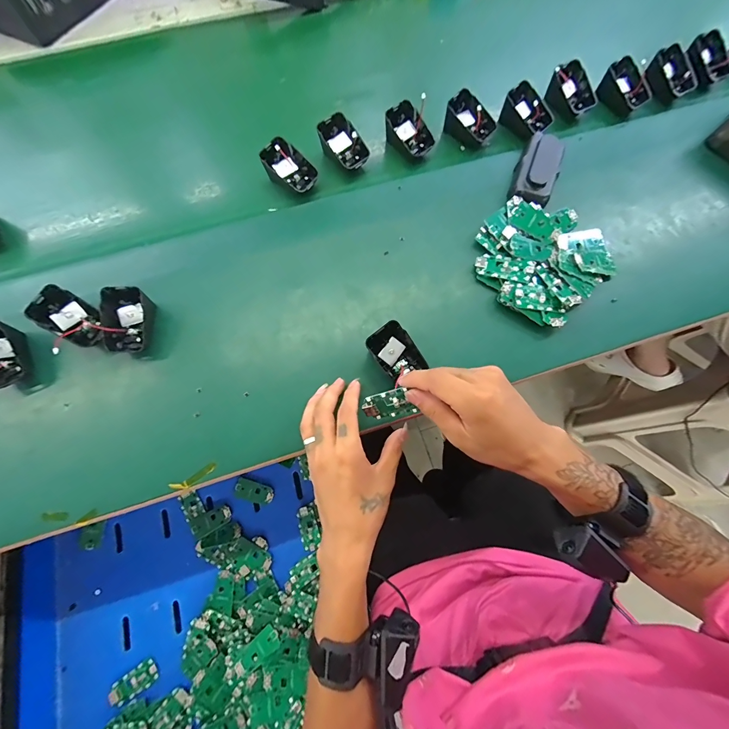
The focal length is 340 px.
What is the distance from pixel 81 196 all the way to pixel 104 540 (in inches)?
28.10

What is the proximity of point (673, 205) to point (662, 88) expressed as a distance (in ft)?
0.628

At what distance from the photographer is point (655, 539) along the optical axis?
0.948ft

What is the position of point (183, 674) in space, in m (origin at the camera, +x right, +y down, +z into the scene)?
(-0.263, 0.451, 0.492)

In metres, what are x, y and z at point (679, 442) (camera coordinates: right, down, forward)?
(0.981, 0.243, 1.054)

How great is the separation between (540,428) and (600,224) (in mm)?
327

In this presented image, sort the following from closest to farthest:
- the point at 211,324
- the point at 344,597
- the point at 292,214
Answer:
the point at 344,597
the point at 211,324
the point at 292,214

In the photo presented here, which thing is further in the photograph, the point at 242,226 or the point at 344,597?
the point at 242,226

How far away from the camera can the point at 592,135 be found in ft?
1.529

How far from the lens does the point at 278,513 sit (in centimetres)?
54.8

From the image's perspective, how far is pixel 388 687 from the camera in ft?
0.941

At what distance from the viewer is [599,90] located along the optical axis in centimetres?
49.2

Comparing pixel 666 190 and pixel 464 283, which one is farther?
pixel 666 190

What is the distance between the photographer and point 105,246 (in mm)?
423

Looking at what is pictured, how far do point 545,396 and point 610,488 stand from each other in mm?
906

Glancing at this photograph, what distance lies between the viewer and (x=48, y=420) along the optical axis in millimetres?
364

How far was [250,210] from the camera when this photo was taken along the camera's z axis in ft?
1.468

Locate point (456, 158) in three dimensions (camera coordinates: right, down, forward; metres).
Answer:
(0.127, -0.286, 0.469)

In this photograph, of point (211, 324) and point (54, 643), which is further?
point (54, 643)

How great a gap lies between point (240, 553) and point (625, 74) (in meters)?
0.909

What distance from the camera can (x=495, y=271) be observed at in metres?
0.401

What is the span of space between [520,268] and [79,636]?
800 millimetres

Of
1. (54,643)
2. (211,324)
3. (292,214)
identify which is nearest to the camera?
(211,324)
